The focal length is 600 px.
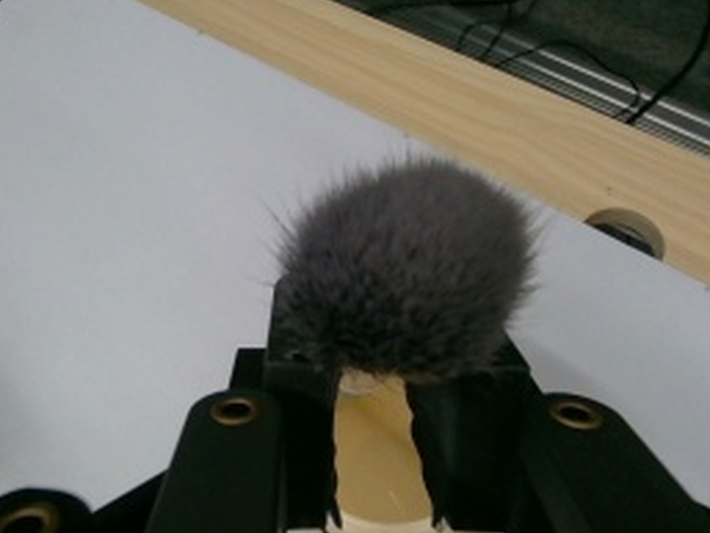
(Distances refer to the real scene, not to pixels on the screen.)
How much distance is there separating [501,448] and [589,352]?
27.1 cm

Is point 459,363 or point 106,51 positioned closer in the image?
point 459,363

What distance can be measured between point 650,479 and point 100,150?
441mm

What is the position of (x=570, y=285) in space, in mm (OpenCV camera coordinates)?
(120, 11, 345)

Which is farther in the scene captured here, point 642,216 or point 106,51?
point 106,51

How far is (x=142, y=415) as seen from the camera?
33.5 centimetres

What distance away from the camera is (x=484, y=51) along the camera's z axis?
1382 millimetres

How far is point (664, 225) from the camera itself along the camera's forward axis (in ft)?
1.249

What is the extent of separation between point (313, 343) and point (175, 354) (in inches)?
11.44

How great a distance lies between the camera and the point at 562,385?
1.050ft

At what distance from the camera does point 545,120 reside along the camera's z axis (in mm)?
427

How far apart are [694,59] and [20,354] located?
140.0 cm

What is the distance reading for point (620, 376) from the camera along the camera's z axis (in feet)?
1.047

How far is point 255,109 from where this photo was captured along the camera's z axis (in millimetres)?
431

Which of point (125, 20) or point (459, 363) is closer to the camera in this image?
point (459, 363)

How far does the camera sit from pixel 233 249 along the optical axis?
0.377 metres

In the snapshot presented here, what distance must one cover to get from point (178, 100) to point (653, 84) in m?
1.162

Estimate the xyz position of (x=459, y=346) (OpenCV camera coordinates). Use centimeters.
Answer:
(1.3, 1.0, 7.8)

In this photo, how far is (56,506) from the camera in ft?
0.191

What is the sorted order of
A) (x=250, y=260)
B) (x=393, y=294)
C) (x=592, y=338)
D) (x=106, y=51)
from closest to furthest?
(x=393, y=294) < (x=592, y=338) < (x=250, y=260) < (x=106, y=51)

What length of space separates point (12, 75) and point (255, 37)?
0.674 feet

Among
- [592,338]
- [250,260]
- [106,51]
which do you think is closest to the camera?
[592,338]

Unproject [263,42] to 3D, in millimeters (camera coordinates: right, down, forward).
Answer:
(-76, -185, 493)
